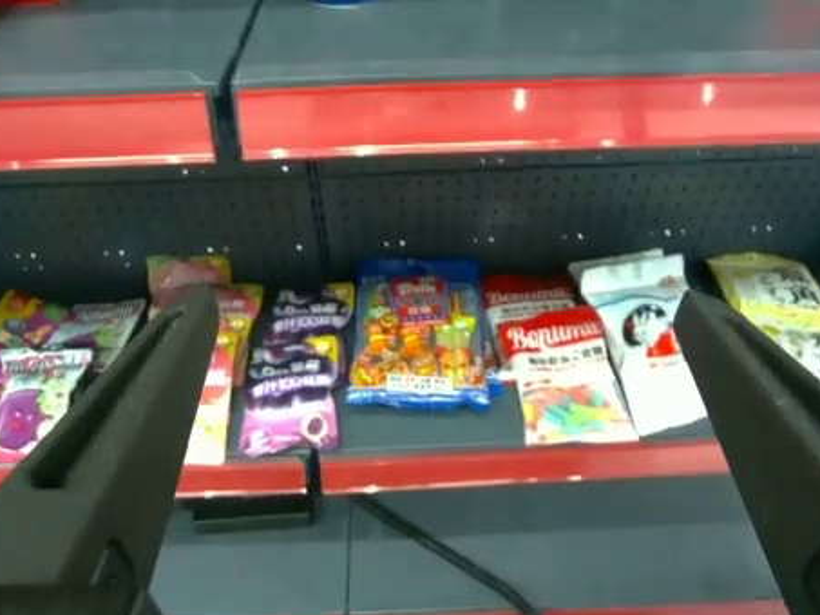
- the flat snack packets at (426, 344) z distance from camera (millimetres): 697
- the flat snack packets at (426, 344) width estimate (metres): 0.155
